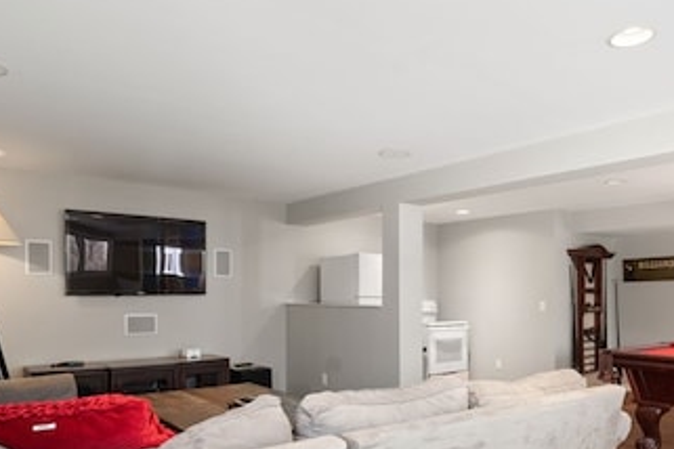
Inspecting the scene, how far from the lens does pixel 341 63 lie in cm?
267

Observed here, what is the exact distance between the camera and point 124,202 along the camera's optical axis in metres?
5.26

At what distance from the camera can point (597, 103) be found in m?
3.08

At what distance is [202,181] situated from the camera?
17.0ft

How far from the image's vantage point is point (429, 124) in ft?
11.5

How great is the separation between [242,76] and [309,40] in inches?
20.2

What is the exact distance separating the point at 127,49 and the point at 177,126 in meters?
1.08

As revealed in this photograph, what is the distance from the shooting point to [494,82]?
2.85m

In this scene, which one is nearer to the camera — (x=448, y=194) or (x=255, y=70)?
(x=255, y=70)

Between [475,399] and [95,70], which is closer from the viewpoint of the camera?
[475,399]

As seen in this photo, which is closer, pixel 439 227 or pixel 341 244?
pixel 341 244

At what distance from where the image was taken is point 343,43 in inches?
96.7

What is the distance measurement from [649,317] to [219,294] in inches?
234

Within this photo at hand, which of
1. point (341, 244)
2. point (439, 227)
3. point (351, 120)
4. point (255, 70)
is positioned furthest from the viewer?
point (439, 227)

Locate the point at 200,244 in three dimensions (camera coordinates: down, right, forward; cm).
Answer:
(22, -131, 559)

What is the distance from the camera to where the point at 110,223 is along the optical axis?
16.8 feet

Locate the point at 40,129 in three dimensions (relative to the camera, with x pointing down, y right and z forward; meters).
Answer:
(-0.55, -1.80, 3.65)

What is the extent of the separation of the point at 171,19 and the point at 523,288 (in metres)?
5.69

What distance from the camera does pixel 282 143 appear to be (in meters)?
3.96

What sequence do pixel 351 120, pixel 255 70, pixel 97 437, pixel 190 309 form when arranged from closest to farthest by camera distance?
pixel 97 437, pixel 255 70, pixel 351 120, pixel 190 309

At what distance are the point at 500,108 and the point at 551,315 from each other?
411cm

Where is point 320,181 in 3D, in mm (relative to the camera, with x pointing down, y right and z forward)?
(-348, -137, 5094)

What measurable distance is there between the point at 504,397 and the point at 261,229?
13.4 feet
